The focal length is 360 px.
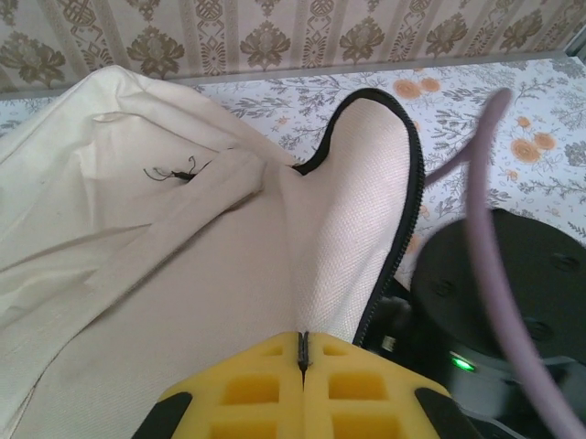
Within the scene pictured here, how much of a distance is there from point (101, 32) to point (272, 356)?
0.471 m

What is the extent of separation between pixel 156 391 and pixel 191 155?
0.223m

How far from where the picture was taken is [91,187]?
1.079ft

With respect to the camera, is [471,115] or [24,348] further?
[471,115]

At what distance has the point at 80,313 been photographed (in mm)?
261

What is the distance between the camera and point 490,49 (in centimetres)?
58.8

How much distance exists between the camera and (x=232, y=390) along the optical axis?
6.9 cm

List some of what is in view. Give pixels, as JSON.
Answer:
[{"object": "backpack", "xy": [183, 274]}]

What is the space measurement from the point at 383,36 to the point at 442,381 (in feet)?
1.683

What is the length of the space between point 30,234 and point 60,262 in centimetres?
3.9

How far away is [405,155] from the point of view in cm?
12.6

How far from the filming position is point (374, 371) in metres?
0.070

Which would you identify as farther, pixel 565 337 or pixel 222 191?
pixel 222 191

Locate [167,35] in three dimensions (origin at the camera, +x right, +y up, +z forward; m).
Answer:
(-0.158, 0.227, 0.434)

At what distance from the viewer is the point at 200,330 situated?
0.255m

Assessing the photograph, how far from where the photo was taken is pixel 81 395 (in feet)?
0.757

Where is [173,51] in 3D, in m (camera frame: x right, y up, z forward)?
(-0.157, 0.216, 0.454)

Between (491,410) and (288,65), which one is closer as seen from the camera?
(491,410)
